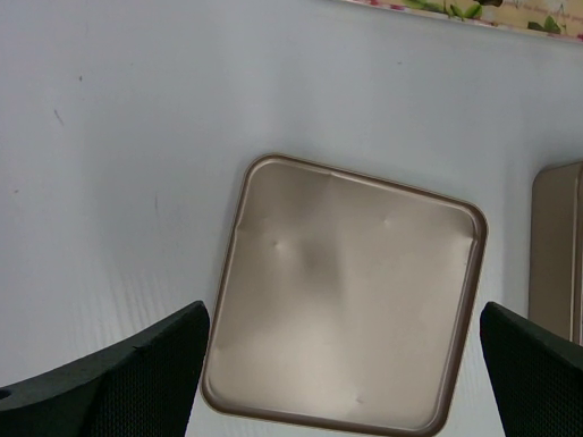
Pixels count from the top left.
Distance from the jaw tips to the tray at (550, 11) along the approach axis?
about 29.4 centimeters
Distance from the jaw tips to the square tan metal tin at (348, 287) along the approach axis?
about 11.5 centimeters
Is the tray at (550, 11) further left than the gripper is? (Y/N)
N
